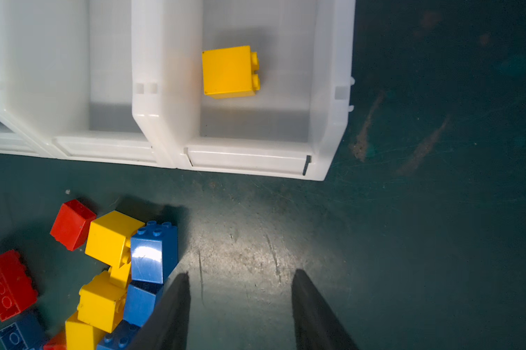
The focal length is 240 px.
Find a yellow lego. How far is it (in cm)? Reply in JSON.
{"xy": [228, 64], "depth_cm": 18.1}
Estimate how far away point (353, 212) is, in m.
0.207
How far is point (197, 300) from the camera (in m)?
0.242
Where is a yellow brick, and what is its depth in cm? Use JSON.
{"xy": [84, 336], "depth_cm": 23.5}
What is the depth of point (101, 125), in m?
0.241
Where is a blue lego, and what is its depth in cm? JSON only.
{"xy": [154, 243], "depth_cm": 21.1}
